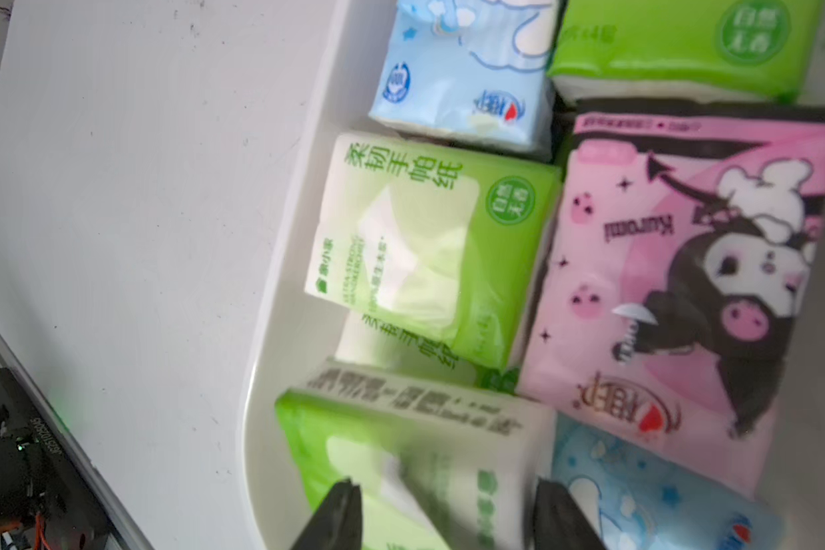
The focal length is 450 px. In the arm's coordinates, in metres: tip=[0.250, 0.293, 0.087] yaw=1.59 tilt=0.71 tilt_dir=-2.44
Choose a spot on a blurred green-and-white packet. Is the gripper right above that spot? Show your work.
Blurred green-and-white packet: at (418, 456)
Where the gripper would land: (436, 508)
Error right in the picture ≈ -0.002 m
Error up in the picture ≈ 0.011 m
Picture right, in the arm's axes = (cos(yaw), sin(yaw)) = (cos(1.59), sin(1.59)) = (-0.019, 1.000)
Picture up, in the arm's axes = (-sin(yaw), cos(yaw)) = (-1.000, -0.019)
Move = error right · picture right + error up · picture up = -0.002 · (-0.019, 1.000) + 0.011 · (-1.000, -0.019) = (-0.011, -0.002) m
New position = tip + move = (0.250, 0.293) + (-0.011, -0.002) = (0.239, 0.291) m
Distance to move = √((-0.011)² + (-0.002)²) = 0.011 m
Lined up (within 0.02 m)? 0.011 < 0.02, so yes
